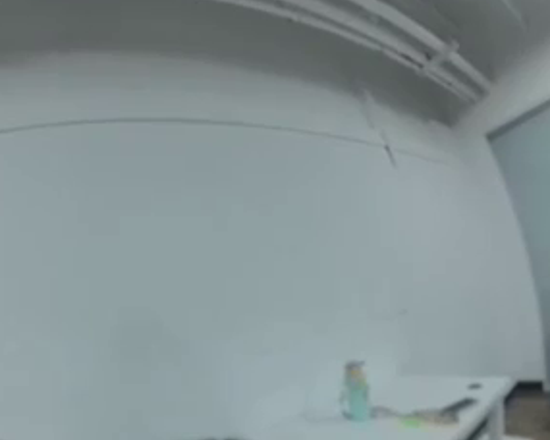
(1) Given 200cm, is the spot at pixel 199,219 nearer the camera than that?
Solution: Yes
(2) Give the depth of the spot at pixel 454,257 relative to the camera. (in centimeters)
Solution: 204.6cm
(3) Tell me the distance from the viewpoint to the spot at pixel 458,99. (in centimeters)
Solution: 288.2cm
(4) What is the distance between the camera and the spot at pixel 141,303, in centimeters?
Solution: 92.3cm
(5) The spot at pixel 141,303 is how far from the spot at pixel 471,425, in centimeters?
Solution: 119.4cm
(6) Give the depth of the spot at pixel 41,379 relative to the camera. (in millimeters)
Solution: 651mm
